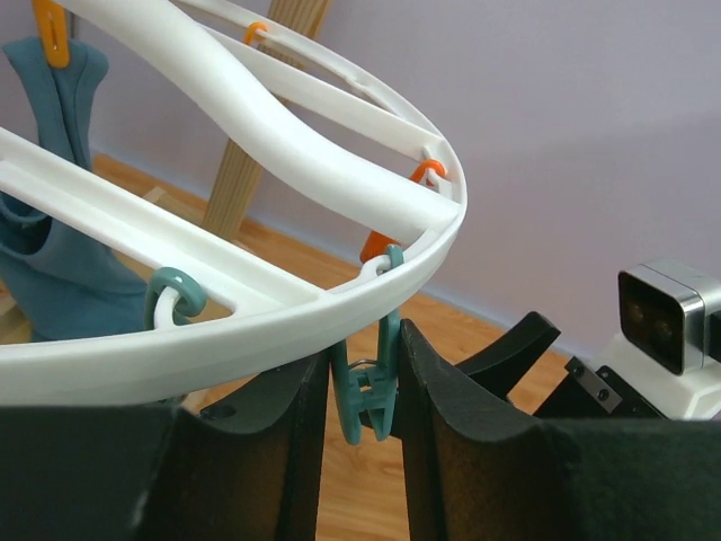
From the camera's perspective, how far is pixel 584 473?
0.105 ft

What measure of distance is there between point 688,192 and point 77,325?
0.85 metres

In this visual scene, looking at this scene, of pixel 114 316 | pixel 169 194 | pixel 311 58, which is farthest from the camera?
pixel 169 194

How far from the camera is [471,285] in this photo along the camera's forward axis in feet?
2.83

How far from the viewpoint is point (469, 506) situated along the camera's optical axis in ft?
0.19

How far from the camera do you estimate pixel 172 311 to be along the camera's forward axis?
0.10 metres

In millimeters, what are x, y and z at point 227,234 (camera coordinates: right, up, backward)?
(-199, 55, -617)

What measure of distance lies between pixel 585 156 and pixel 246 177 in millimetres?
476

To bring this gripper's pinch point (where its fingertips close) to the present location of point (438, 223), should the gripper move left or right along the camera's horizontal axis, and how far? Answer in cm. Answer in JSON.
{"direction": "right", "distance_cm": 2.4}

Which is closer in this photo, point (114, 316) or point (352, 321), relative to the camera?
point (352, 321)

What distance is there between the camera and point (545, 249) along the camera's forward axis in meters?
0.78

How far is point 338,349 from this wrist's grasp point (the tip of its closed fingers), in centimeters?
2.3

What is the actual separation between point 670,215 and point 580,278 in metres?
0.18

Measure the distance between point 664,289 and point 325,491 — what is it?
1.661 feet

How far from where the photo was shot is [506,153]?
64.1cm

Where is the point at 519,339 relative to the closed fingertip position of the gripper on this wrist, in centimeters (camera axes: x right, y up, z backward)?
(8.6, -1.6, -9.6)

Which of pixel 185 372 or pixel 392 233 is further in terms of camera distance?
pixel 392 233

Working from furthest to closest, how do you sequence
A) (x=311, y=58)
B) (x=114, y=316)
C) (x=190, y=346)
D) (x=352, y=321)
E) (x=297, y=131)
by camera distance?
1. (x=114, y=316)
2. (x=311, y=58)
3. (x=297, y=131)
4. (x=352, y=321)
5. (x=190, y=346)

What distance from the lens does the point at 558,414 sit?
23.6 cm

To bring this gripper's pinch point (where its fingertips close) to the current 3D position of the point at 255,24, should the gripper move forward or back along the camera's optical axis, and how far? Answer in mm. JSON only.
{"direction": "forward", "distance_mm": 73}

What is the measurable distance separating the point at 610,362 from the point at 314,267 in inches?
23.40

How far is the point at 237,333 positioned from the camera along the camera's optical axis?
0.09 metres

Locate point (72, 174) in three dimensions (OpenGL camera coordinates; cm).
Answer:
(-7.3, 2.5, -10.8)

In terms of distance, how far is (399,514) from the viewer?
599 millimetres

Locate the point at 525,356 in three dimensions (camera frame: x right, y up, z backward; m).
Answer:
(0.087, -0.046, -0.243)

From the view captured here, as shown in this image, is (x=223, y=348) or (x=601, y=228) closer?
(x=223, y=348)

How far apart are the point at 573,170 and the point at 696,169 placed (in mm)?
172
